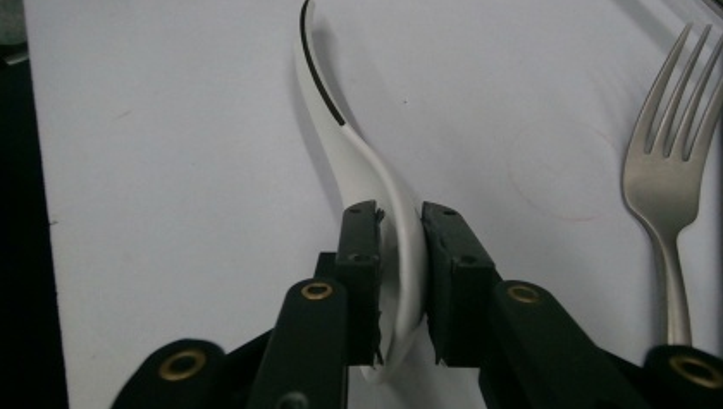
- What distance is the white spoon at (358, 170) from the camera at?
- It's roughly 105 millimeters from the lens.
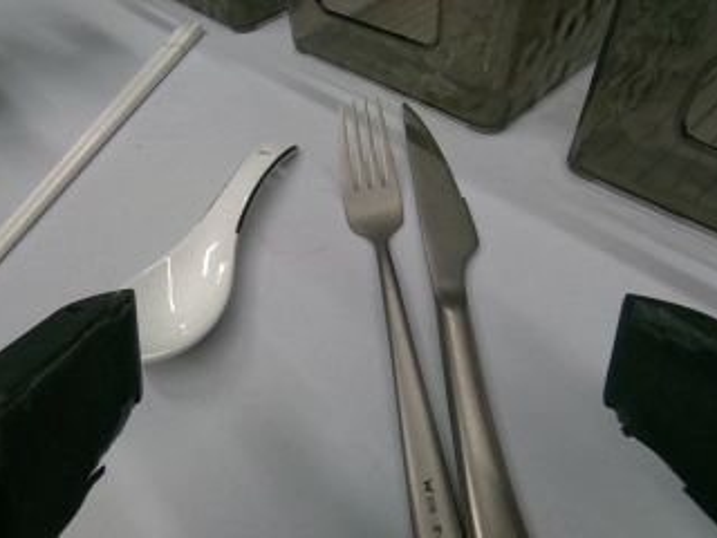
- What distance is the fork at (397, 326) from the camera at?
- It's roughly 166 millimeters from the lens.
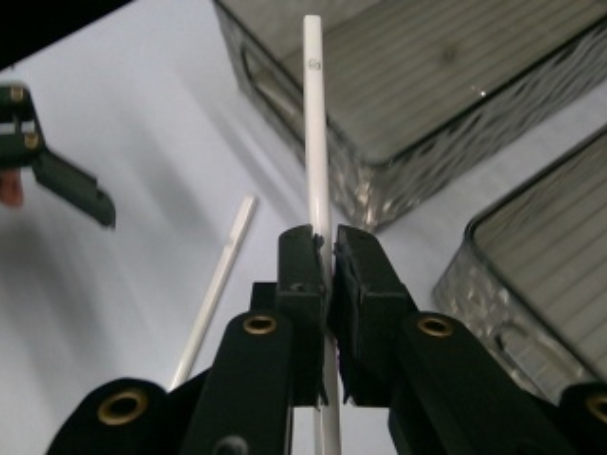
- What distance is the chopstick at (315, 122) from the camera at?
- It's roughly 108 millimeters from the lens.
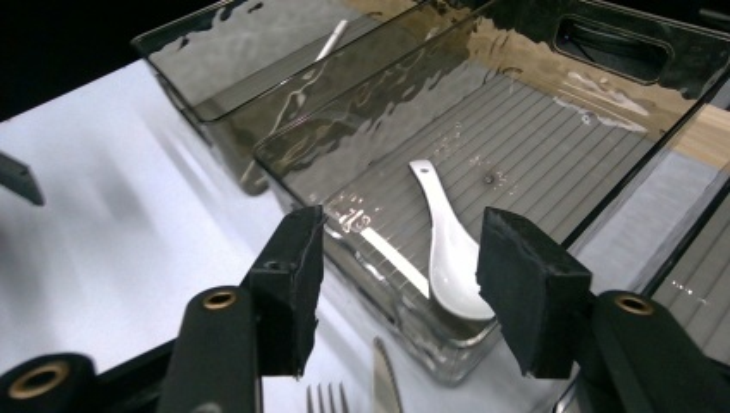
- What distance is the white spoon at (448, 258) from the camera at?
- It's roughly 222 millimeters from the lens.
